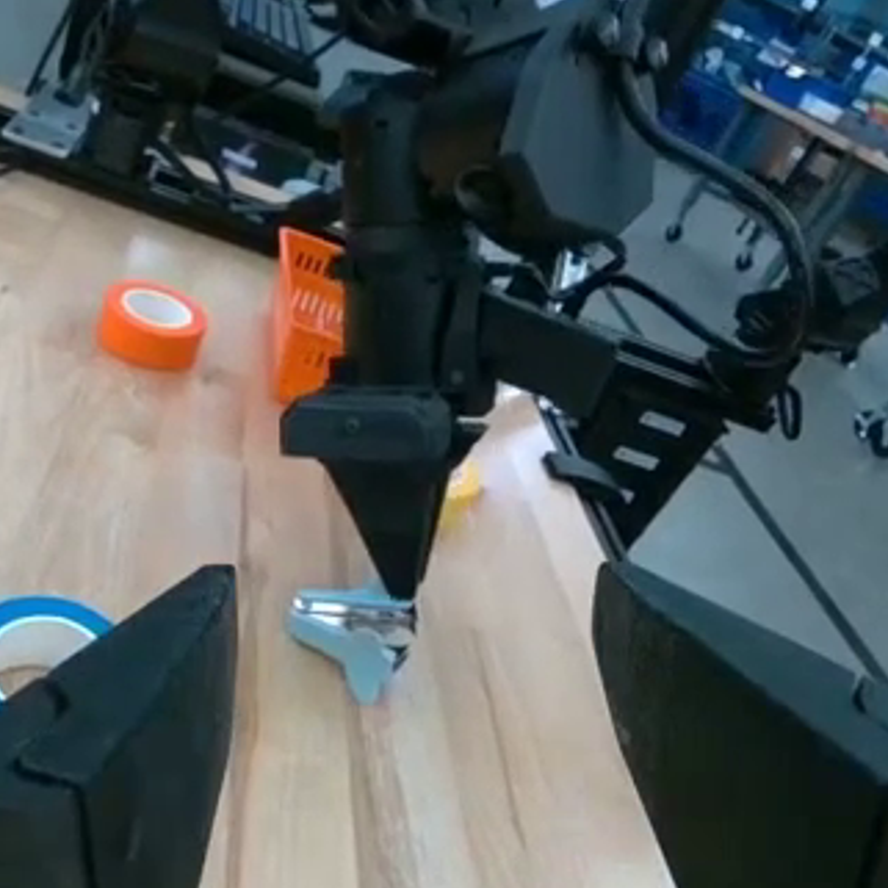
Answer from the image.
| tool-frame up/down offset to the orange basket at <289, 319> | down 5.6 centimeters |
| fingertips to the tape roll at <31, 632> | left 11.3 centimeters; down 11.1 centimeters; forward 16.7 centimeters |
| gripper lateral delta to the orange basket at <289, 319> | left 3.6 centimeters |
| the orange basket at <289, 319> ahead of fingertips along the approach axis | 40.8 centimeters |
